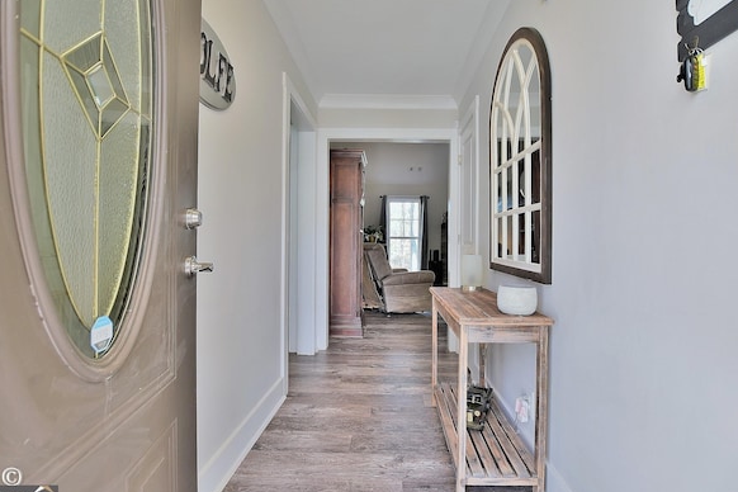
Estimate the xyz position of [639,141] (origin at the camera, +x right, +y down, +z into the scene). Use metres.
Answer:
(0.71, -0.27, 1.03)

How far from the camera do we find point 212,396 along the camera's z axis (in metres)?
1.64

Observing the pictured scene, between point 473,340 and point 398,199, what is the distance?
6904 mm

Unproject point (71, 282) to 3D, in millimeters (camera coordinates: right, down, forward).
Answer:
(-391, 48, 549)

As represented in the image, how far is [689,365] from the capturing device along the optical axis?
2.86ft

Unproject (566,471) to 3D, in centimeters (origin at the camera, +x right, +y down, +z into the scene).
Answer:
(71, 81, 144)

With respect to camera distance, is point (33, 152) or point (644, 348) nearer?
point (33, 152)

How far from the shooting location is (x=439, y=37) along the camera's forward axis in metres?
2.71

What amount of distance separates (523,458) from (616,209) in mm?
1122

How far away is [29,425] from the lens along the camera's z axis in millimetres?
452

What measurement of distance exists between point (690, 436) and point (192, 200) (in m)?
1.19

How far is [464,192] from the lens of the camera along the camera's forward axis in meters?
3.51

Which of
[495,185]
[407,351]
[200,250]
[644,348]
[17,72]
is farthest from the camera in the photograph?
[407,351]

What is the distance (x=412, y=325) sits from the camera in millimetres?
5034

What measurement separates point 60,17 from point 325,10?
2.20 meters

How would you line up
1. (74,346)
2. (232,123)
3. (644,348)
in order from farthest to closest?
(232,123) > (644,348) > (74,346)

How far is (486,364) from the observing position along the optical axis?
2.54 meters

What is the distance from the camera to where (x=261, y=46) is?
2190 millimetres

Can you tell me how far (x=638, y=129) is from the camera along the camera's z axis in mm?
1038

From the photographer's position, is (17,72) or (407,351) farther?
(407,351)

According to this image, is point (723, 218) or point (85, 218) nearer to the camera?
point (85, 218)

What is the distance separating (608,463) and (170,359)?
1.23 m

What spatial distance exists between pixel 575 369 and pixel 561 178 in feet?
2.31
